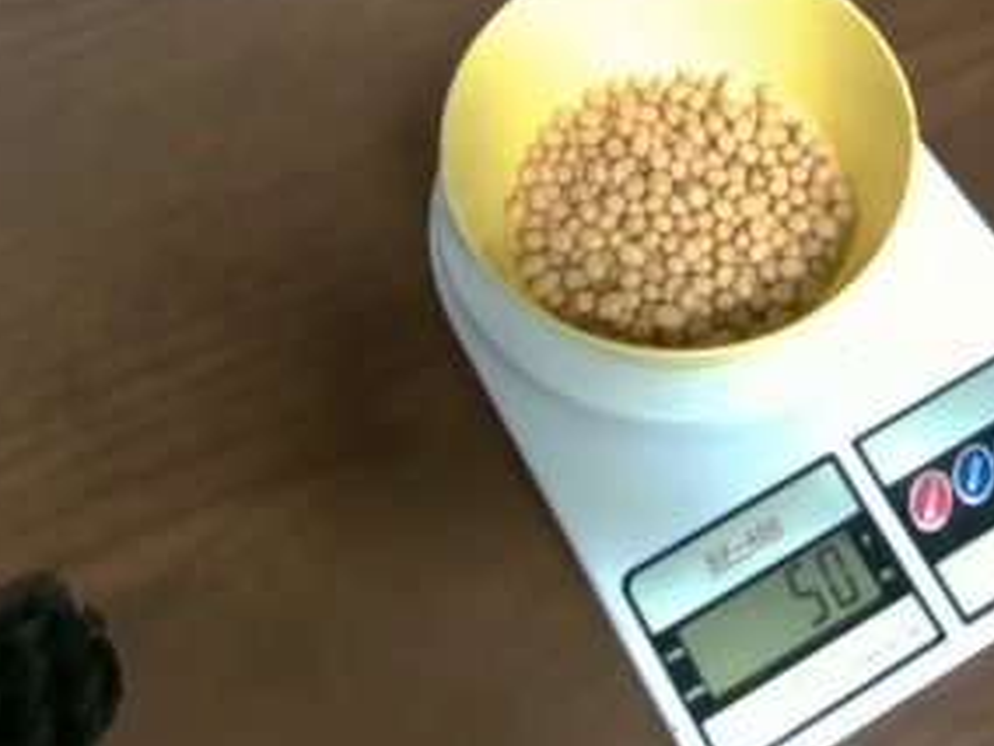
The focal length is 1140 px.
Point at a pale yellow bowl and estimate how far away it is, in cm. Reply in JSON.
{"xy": [659, 8], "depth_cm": 32.4}
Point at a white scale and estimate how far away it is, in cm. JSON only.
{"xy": [838, 502], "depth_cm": 30.7}
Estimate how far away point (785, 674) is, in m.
0.292
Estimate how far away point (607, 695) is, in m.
0.306
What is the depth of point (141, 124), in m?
0.393
